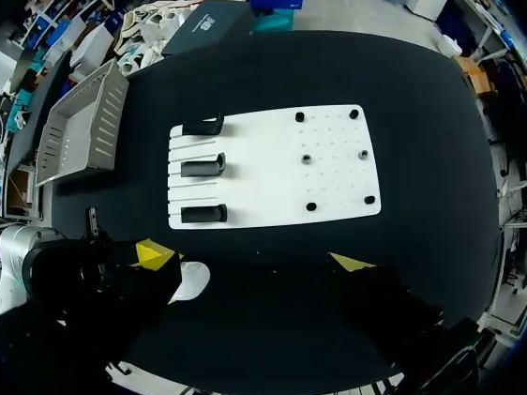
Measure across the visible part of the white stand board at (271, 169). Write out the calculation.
True size: about 15.7 cm
Edge pixels: (266, 111), (276, 225)
Apparent size = sqrt((276 - 266)^2 + (225 - 111)^2) = 114 px
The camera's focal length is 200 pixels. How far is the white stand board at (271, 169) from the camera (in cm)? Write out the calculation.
Distance = focal length * true size / apparent size = 200 * 15.7 / 114 = 27.5 cm
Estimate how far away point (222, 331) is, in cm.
24.1
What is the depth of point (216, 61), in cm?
31.3
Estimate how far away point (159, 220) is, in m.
0.283
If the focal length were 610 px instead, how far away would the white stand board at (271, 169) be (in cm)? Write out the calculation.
Distance = focal length * true size / apparent size = 610 * 15.7 / 114 = 84.0 cm
